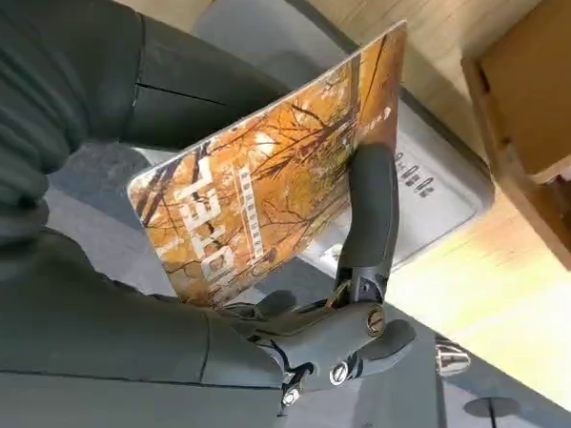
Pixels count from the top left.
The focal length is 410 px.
What's farther from the viewpoint: pixel 314,255 or pixel 397,140? -> Pixel 314,255
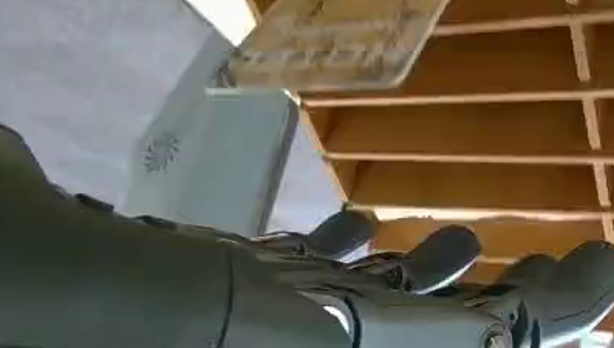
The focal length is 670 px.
What's farther from the viewpoint: pixel 447,187 or pixel 602,40? -> Pixel 447,187
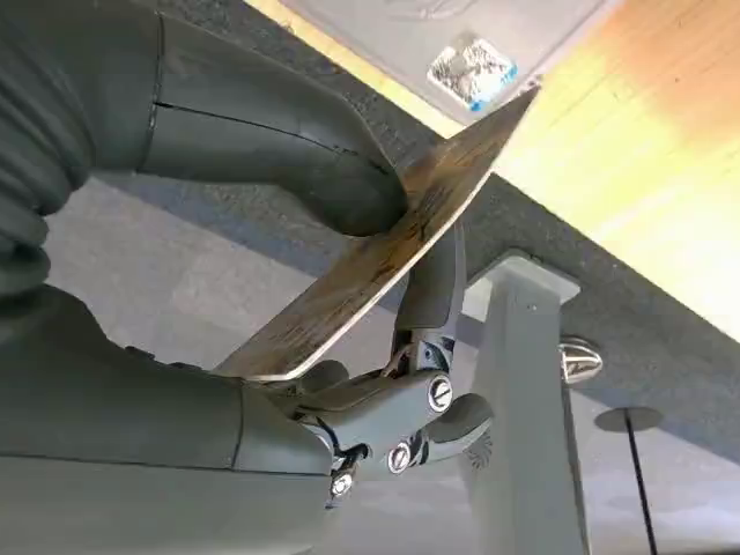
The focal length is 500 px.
What's farther from the viewpoint: pixel 518,161 or pixel 505,289? -> Pixel 505,289
